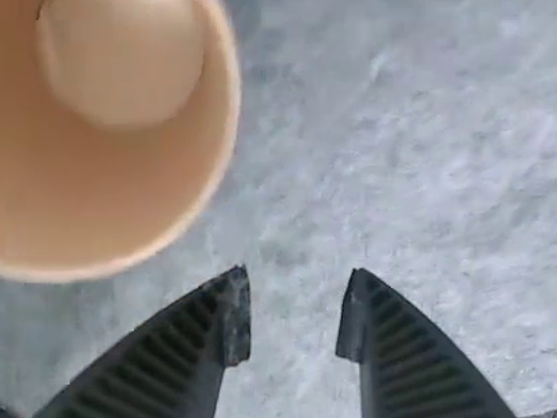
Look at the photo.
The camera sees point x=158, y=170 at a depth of 16.5cm.
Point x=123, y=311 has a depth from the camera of 23.2cm.
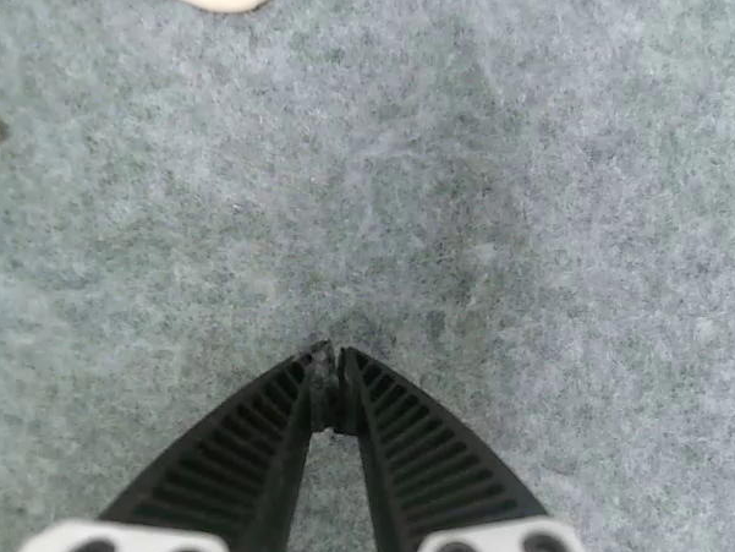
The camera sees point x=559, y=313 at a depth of 17.0cm.
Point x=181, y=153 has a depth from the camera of 14.1cm.
